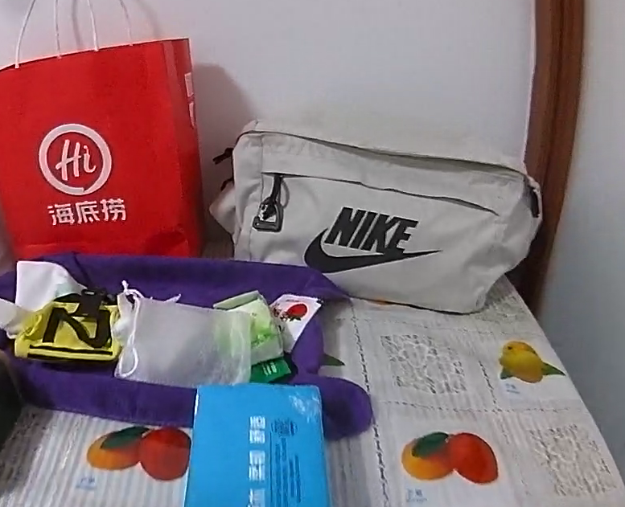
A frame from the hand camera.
Point (42,7) — depth? Roughly is fine. Its depth is about 20 inches.
Now determine: point (399,389) or point (197,501), which is farther from the camera? Farther: point (399,389)
How far is point (42,7) to point (508,419)? Roughly is fine. It's about 27 inches.
